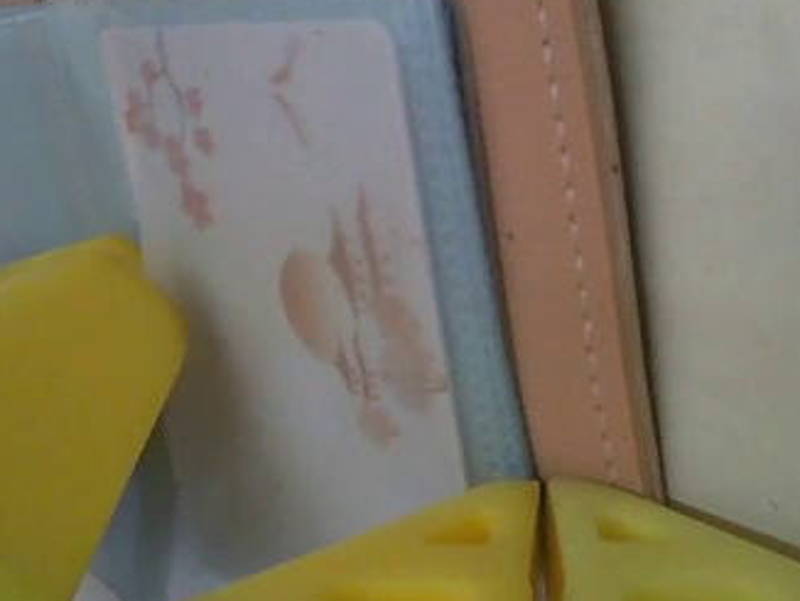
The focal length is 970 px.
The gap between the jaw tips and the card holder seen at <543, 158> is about 39mm.
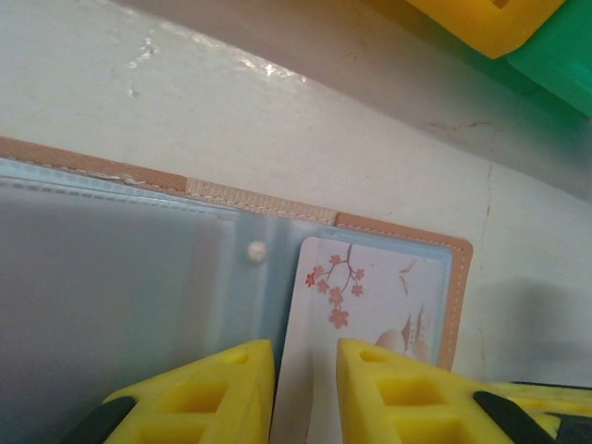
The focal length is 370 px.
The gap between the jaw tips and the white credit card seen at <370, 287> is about 32mm.
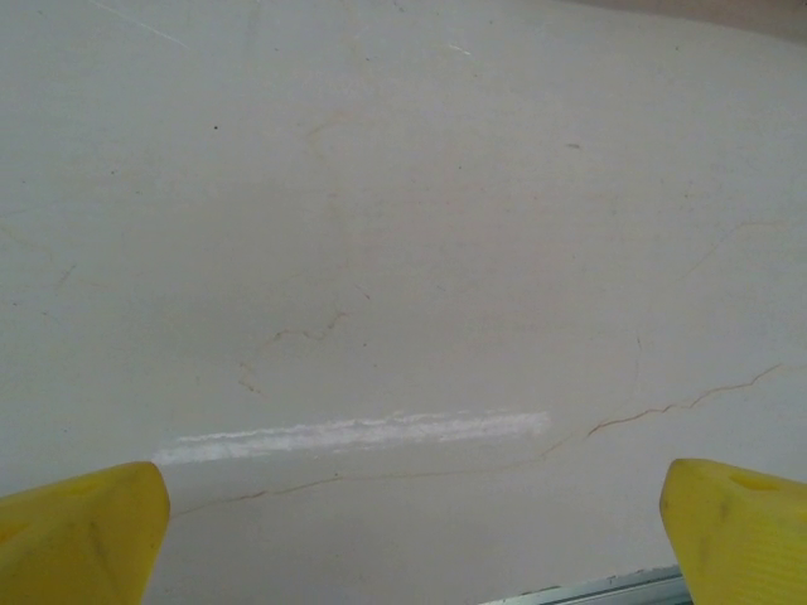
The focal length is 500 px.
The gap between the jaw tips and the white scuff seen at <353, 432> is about 68mm.
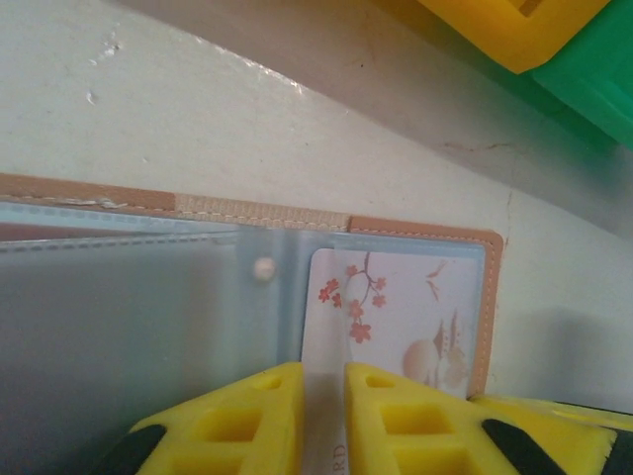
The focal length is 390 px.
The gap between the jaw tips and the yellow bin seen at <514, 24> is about 95mm.
